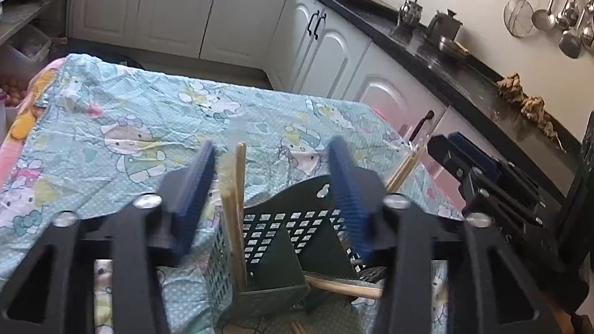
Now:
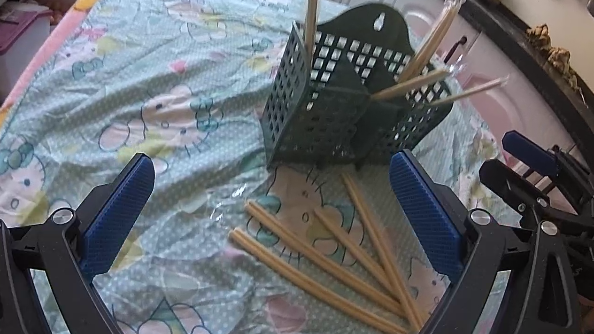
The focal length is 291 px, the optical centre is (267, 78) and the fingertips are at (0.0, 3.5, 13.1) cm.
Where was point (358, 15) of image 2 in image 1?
[296, 190]
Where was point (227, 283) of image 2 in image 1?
out of view
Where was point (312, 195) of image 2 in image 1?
out of view
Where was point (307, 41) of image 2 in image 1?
[234, 240]
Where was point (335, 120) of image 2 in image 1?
[274, 300]
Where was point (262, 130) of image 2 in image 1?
[207, 288]
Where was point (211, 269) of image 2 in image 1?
out of view
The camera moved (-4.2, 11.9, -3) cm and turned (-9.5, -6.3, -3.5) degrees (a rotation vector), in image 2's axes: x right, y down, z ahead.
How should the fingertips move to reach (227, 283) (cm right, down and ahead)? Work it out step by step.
In image 1: out of view, so can't triangulate
Depth by eye ≈ 17.7 cm
Right of the camera ≈ -3.1 cm
Down from the camera ≈ 15.5 cm
Offset = (right, down, depth) - fingertips = (-3.1, 15.5, 17.7) - (0.0, 3.5, 13.1) = (-3.1, 12.0, 4.6) cm
If I closed now, would that point be between the fingertips? no
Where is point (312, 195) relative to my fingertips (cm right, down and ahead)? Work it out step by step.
In image 1: out of view, so can't triangulate
Depth by eye ≈ 26.5 cm
Right of the camera ≈ 4.4 cm
Down from the camera ≈ 11.4 cm
Offset = (right, down, depth) - fingertips = (4.4, 11.4, 26.5) - (0.0, 3.5, 13.1) = (4.4, 7.9, 13.4) cm
If I closed now, would that point be between the fingertips? no
